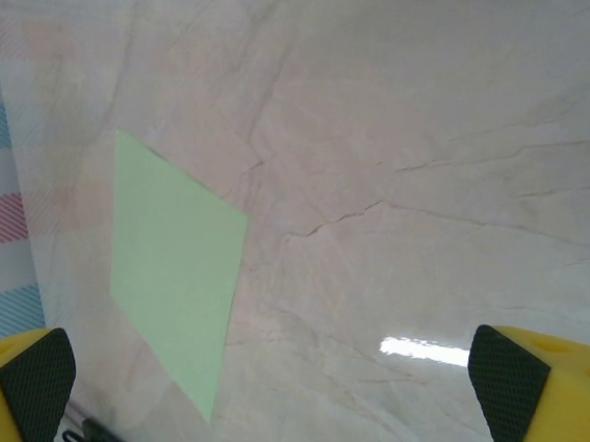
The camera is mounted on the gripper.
**Sideways, where's the paper at (178, 243) compared to the fingertips?
1. left: 73 millimetres 2. right: 73 millimetres**
1

**For this image, determine the depth of the paper at (178, 243).
1. 335 millimetres 2. 524 millimetres 3. 820 millimetres 4. 215 millimetres**
1

